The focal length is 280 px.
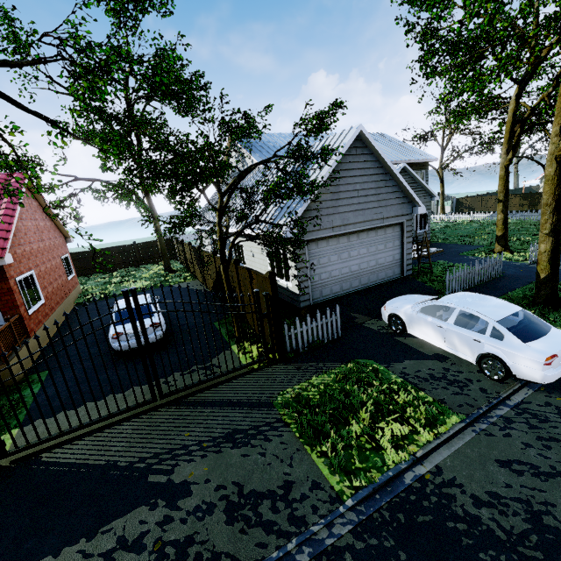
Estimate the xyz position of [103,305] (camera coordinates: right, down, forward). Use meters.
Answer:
(-9.82, 1.39, 15.60)

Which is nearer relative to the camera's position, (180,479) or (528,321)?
(180,479)

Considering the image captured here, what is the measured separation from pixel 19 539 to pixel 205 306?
31.2 feet

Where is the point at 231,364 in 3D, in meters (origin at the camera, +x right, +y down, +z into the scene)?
(-1.43, 2.47, 8.27)

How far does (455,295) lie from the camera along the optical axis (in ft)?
25.5

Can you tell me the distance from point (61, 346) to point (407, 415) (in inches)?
475

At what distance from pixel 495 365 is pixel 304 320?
5738 mm

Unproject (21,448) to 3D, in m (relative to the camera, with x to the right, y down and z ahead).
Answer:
(-5.34, 3.46, 5.79)

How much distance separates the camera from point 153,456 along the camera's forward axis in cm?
544

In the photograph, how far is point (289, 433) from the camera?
5629mm

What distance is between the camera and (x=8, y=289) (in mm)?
9445

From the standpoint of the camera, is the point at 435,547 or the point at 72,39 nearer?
the point at 435,547

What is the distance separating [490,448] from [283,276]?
798cm

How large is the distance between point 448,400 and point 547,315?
5.76 m

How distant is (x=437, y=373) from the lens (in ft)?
22.6

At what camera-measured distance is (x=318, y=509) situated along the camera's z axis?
4.27m

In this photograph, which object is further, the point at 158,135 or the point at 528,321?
the point at 158,135

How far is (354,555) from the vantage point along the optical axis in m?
3.68

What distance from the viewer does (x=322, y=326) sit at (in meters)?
9.73

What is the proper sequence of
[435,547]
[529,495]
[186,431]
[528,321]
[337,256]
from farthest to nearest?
1. [337,256]
2. [528,321]
3. [186,431]
4. [529,495]
5. [435,547]

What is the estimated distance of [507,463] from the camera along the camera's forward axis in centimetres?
461

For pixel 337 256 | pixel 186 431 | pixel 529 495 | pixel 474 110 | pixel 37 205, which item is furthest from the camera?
pixel 474 110

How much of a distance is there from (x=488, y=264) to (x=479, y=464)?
1047 centimetres
